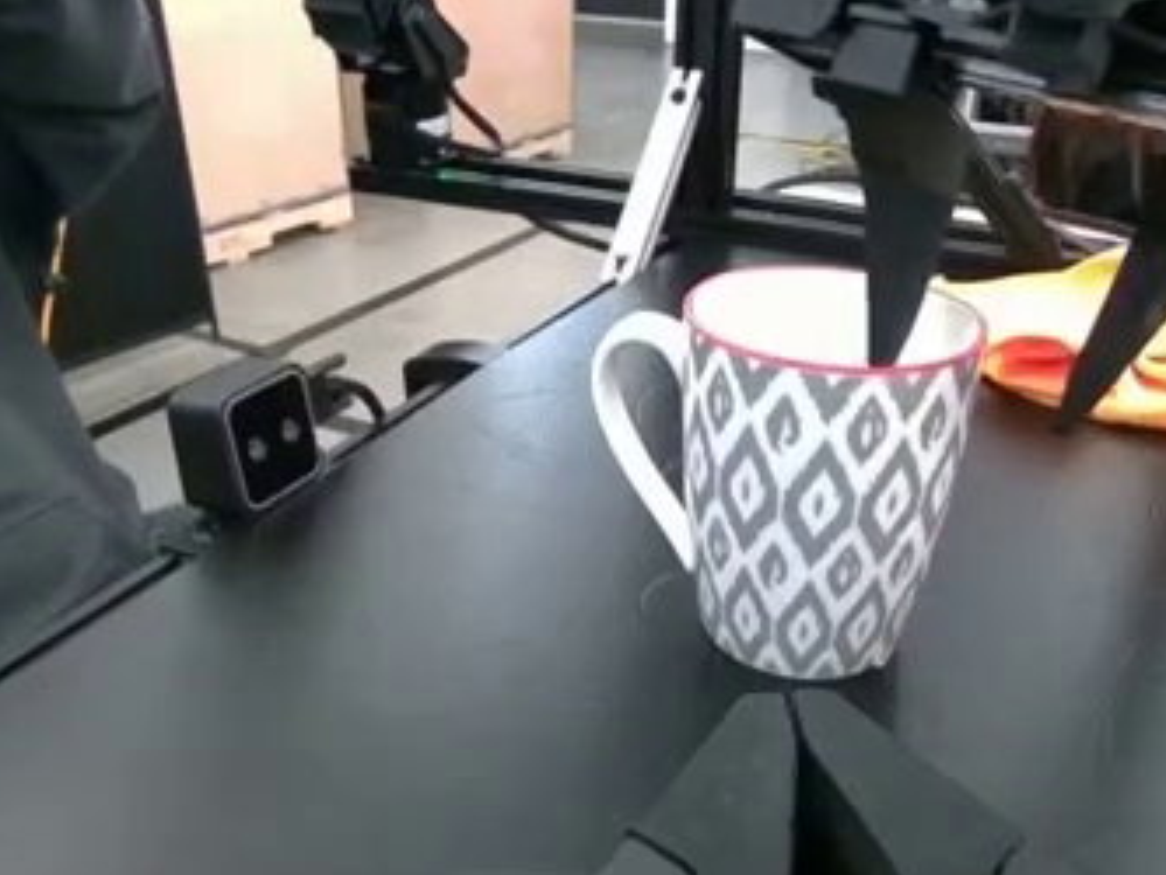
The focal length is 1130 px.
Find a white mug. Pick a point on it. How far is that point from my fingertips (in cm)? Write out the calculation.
Where the fingertips would meet: pixel (777, 740), depth ≈ 10.9 cm
White mug: pixel (821, 432), depth ≈ 29.3 cm
Forward = object depth - fingertip depth = 29.3 - 10.9 = 18.4 cm
Right of the fingertips ≈ 2.9 cm
Down from the fingertips ≈ -4.8 cm
Straight-line distance = √(forward² + right² + down²) = √(18.4² + 2.9² + (-4.8)²) = 19.2 cm
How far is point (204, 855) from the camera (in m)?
0.28
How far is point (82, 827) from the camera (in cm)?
28.3
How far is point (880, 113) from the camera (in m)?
0.29
